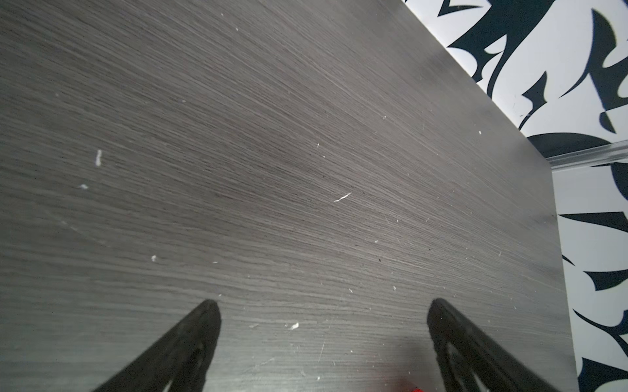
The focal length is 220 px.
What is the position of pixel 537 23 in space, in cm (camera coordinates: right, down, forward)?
(38.3, -27.3, 38.1)

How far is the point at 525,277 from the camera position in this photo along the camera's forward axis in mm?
421

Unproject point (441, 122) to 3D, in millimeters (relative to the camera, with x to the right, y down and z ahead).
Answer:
(203, -105, 361)

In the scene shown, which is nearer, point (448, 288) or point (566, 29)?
point (448, 288)

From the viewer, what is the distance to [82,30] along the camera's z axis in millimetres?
143

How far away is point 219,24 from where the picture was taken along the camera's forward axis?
0.632 ft

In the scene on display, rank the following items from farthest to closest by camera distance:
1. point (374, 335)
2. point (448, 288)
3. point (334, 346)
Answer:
1. point (448, 288)
2. point (374, 335)
3. point (334, 346)

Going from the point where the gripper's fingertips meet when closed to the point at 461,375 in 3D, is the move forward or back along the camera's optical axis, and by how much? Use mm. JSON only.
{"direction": "back", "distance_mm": 21}

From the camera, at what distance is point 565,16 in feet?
1.203

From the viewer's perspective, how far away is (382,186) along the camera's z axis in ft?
0.859

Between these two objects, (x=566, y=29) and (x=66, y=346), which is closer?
(x=66, y=346)

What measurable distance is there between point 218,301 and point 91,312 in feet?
0.218

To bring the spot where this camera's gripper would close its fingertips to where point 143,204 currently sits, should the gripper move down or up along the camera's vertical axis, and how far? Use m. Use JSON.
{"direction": "up", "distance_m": 0.041}

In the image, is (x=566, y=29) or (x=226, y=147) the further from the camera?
(x=566, y=29)

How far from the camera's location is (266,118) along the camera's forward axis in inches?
7.86

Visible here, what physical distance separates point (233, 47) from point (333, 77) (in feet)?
0.361

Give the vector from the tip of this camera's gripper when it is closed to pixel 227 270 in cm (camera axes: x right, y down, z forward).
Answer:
(-6.7, 0.5, 6.7)

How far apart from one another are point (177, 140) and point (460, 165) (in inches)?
15.70

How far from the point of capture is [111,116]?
143 millimetres

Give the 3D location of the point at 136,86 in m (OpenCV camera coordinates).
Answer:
(-0.126, -0.068, 0.153)

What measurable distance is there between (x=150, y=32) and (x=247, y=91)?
2.97 inches

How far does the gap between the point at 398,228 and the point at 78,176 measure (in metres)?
0.278

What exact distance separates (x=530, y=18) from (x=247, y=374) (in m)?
0.620

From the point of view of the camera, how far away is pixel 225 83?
0.608 ft

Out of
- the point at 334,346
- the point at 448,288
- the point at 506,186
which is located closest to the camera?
the point at 334,346

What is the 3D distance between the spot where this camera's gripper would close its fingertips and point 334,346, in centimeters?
12.9

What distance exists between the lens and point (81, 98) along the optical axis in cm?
13.6
